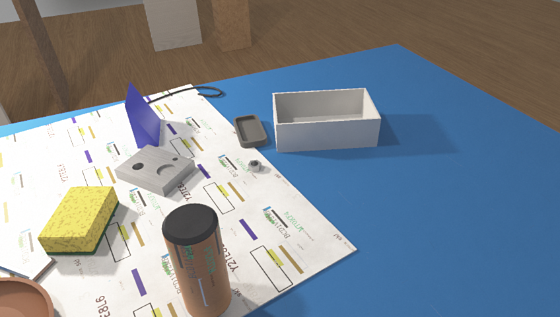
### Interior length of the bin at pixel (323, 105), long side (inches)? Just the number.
6.7

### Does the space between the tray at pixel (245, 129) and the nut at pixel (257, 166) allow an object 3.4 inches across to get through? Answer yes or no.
No

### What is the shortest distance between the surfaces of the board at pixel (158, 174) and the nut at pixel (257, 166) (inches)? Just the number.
3.4

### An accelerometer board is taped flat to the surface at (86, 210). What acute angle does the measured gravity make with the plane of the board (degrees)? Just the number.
90

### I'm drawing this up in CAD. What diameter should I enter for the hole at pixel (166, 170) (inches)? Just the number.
1.2

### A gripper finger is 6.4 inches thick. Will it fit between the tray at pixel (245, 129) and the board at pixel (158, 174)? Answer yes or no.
No

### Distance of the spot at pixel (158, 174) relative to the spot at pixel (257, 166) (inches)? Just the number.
6.1

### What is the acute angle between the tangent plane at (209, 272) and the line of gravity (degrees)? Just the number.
0

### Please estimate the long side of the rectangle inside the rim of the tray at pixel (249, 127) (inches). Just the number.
3.3

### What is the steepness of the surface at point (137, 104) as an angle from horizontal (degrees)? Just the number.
67

